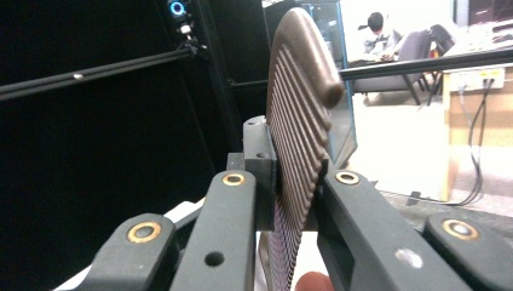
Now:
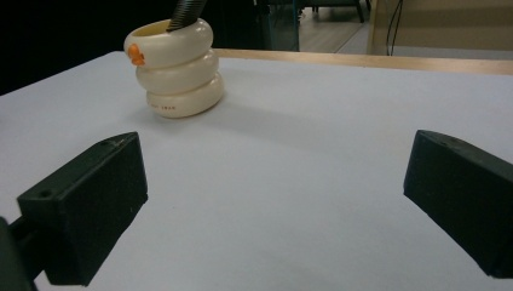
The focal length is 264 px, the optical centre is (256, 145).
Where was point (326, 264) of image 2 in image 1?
out of view
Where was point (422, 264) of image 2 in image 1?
out of view
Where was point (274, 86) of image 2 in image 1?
out of view
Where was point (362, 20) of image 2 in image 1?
[418, 102]
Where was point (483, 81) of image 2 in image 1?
out of view
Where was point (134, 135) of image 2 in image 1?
on the gripper
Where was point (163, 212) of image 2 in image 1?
out of view
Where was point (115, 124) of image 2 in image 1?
out of view
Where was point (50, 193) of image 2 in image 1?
on the gripper
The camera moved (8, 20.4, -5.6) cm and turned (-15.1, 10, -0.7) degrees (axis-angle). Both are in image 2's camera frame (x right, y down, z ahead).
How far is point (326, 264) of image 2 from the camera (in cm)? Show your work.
Same point in image 1: out of view, so can't triangulate
Depth ≈ 15.8 cm
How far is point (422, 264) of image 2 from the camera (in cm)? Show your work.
Same point in image 1: out of view, so can't triangulate
Depth ≈ 14.9 cm
